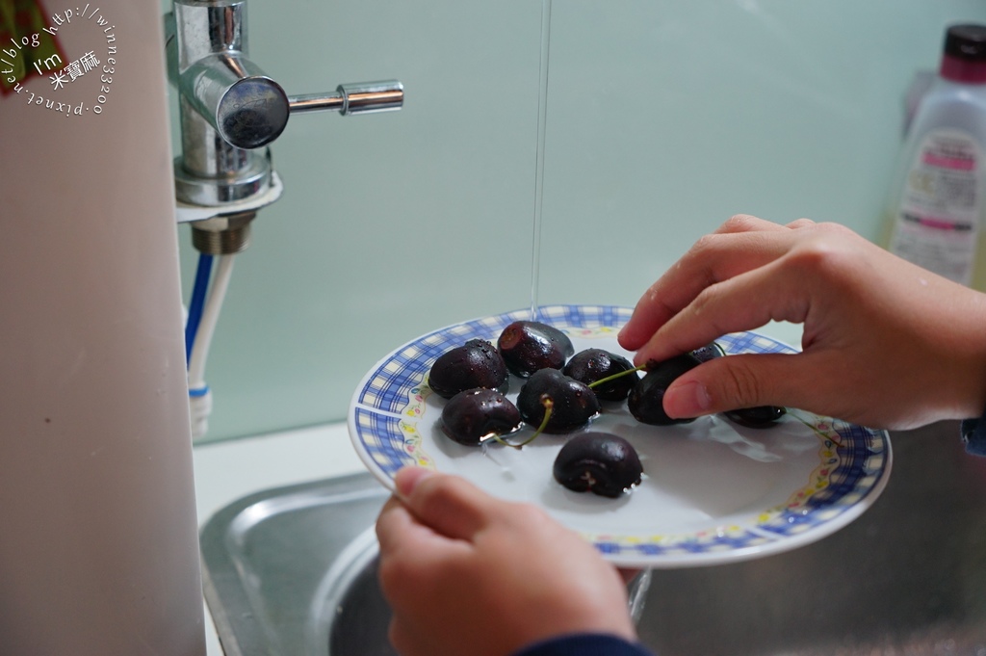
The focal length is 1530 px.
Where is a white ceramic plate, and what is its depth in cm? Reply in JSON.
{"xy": [680, 463], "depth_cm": 56.2}
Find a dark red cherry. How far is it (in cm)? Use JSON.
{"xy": [598, 464], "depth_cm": 53.1}
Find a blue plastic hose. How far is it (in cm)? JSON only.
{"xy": [197, 301], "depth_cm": 69.9}
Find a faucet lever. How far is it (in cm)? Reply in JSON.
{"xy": [353, 98], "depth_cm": 62.1}
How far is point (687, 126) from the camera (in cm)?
82.5
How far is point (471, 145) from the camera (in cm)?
77.1
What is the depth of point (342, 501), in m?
0.740
